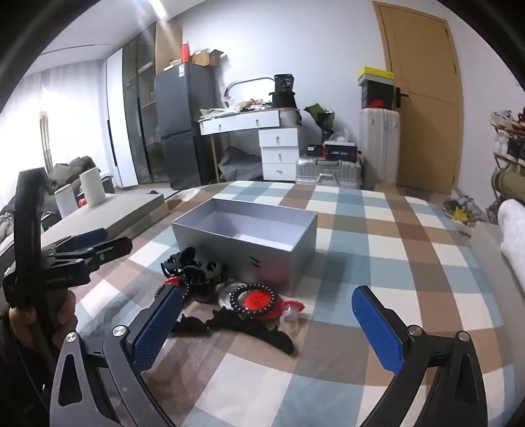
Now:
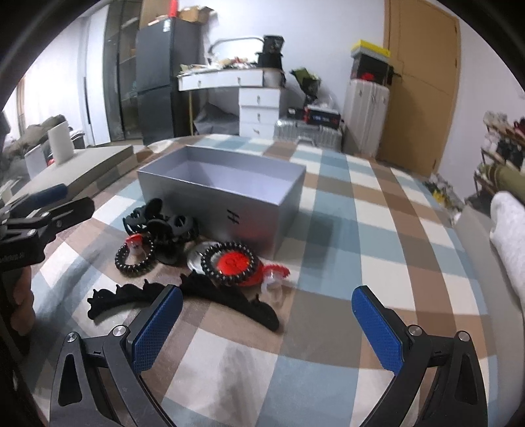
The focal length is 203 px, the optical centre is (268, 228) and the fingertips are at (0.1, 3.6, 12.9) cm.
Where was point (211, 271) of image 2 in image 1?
[238, 307]
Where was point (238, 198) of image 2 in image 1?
[258, 247]
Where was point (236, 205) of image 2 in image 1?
[257, 253]
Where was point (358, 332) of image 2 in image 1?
[365, 352]
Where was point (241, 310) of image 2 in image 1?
[262, 338]
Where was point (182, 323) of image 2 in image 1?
[213, 348]
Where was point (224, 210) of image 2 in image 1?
[248, 257]
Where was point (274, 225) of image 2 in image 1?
[289, 268]
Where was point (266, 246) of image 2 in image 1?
[285, 286]
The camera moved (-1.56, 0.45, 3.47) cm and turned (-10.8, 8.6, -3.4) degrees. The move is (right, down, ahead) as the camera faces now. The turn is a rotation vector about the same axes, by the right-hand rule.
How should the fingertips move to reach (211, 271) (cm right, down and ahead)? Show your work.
Same point in image 1: (238, 307)
Lens distortion: small
With the camera's turn undone = (238, 307) rotated by (10.8, -8.6, 3.4) degrees = (205, 265)
Parallax in x = 205 − 211 = -6 px, too small to triangulate
Depth by eye ≈ 16.5 cm
Right of the camera ≈ -4.8 cm
Down from the camera ≈ 3.6 cm
Offset = (right, down, depth) − fingertips = (-4.8, 3.6, 16.5) − (0.1, 3.6, 12.9) = (-4.9, 0.0, 3.6) cm
Would closing now pinch that exact spot? no
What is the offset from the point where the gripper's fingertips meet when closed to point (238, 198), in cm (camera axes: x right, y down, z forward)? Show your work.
Same point in image 1: (258, 247)
Lens distortion: small
With the camera's turn undone = (258, 247) rotated by (10.8, -8.6, 3.4) degrees = (227, 207)
Parallax in x = 227 − 238 = -11 px
Pixels from centre = 227 − 268 = -41 px
Depth = (focal length × move right − pixels from centre × move ahead) ÷ parallax = (203 × (-1.56) − (-41) × 3.47) ÷ (-11) = (-316.68 − (-142.27)) ÷ (-11) = -174.41 ÷ (-11) = 15.9 cm
Right of the camera = (x − centre x) × depth ÷ focal length = (238 − 268) × 15.9 ÷ 203 = -2.3 cm
Down from the camera = (y − centre y) × depth ÷ focal length = (198 − 228) × 15.9 ÷ 203 = -2.3 cm
Offset = (right, down, depth) − fingertips = (-2.3, -2.3, 15.9) − (0.1, 3.6, 12.9) = (-2.4, -5.9, 3.0) cm
Would closing now pinch that exact spot? no
